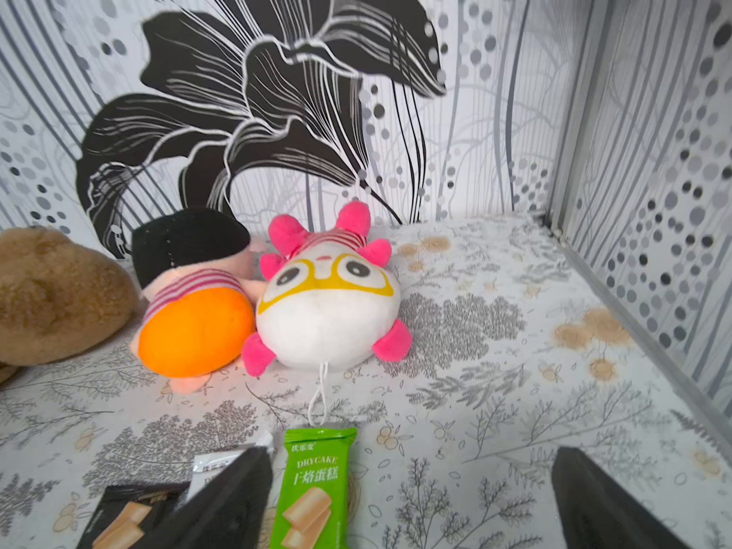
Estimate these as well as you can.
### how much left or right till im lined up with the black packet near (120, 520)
Left 0.183 meters.

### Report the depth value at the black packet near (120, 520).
About 0.198 meters.

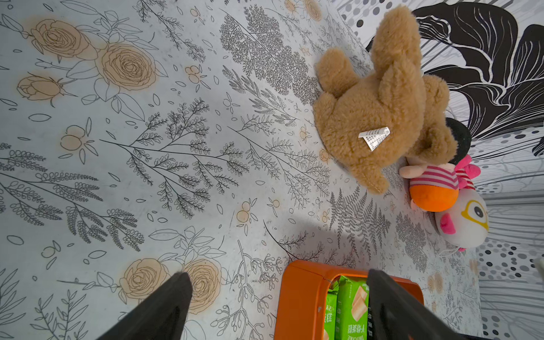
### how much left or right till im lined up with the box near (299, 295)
Right 0.023 meters.

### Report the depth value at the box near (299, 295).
About 0.182 meters.

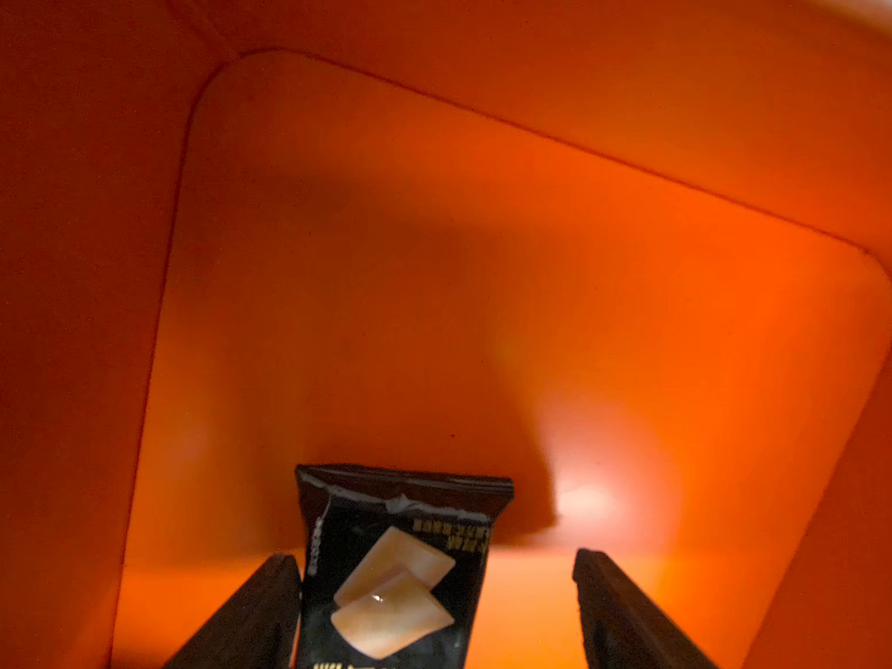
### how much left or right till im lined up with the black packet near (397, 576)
Left 0.007 meters.

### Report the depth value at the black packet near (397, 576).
About 0.090 meters.

